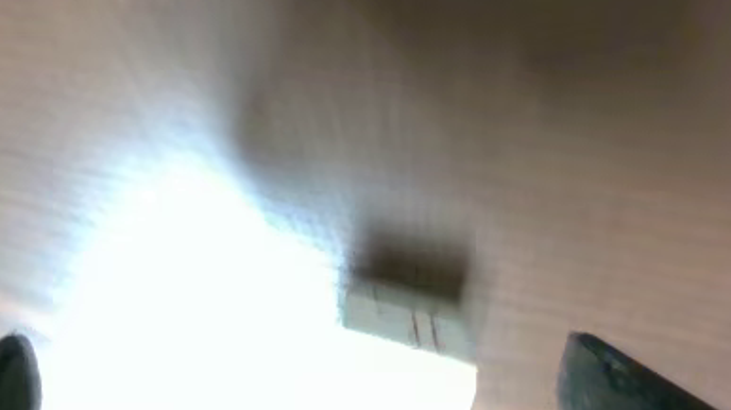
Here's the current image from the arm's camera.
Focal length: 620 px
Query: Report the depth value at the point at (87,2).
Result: 15 centimetres
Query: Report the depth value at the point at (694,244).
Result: 16 centimetres
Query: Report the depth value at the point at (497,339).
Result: 17 centimetres
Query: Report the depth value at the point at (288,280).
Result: 17 centimetres
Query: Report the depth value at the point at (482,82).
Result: 15 centimetres
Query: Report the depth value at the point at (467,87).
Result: 15 centimetres
